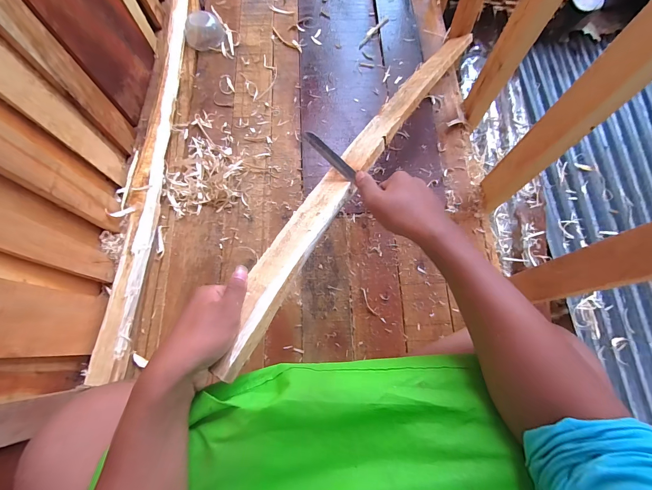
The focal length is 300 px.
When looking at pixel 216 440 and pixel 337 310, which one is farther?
pixel 337 310

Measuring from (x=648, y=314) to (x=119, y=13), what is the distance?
1.79 meters

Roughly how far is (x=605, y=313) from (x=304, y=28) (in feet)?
4.36

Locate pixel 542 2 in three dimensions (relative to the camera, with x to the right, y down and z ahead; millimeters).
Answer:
(324, -364, 455)

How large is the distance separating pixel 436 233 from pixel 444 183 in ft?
1.08

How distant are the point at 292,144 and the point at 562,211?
1080 mm

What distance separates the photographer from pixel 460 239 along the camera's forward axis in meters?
0.32

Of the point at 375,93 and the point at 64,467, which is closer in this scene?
the point at 64,467

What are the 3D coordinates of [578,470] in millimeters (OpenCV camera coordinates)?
(190, 169, 228)

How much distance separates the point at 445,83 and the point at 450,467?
2.310 ft

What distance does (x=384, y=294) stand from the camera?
540 millimetres

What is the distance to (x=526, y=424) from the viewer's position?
285 mm

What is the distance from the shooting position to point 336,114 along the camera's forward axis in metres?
0.66

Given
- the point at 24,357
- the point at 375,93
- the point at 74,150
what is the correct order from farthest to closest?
the point at 375,93 > the point at 74,150 > the point at 24,357

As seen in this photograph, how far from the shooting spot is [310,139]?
0.41 metres

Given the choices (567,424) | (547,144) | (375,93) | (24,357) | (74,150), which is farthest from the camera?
(375,93)

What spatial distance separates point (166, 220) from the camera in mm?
586

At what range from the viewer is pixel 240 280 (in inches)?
13.27

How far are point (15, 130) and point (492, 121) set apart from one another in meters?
1.32

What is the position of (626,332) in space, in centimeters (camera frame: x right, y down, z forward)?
(105.6, 30.7, 106.6)

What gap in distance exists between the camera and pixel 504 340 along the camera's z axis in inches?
11.43

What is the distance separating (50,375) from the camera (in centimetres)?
42.7
